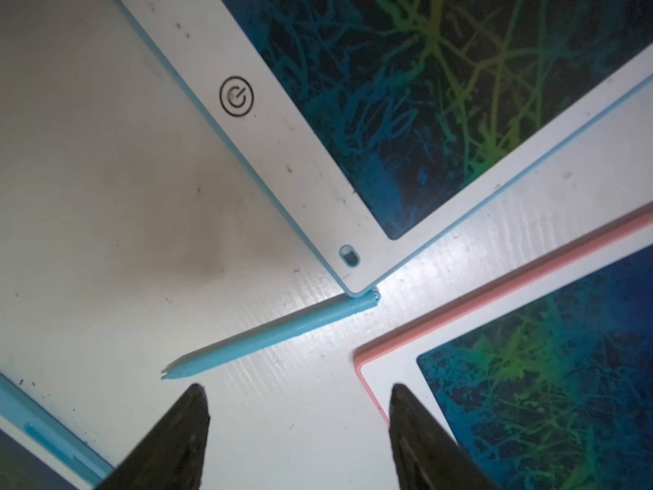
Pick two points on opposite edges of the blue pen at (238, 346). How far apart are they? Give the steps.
Real size: about 12.1 cm
Edge pixels: (163, 375), (379, 293)
Size in the image = sqrt((379 - 163)^2 + (375 - 293)^2) = 231 px
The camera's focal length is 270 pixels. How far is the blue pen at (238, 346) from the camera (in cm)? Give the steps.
Distance from the camera = focal length * real size / size in the image = 270 * 12.1 / 231 = 14.1 cm
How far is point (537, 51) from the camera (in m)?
0.098
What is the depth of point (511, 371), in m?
0.141
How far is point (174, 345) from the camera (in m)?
0.143
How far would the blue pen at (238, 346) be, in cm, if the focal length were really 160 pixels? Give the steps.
Distance from the camera = focal length * real size / size in the image = 160 * 12.1 / 231 = 8.4 cm
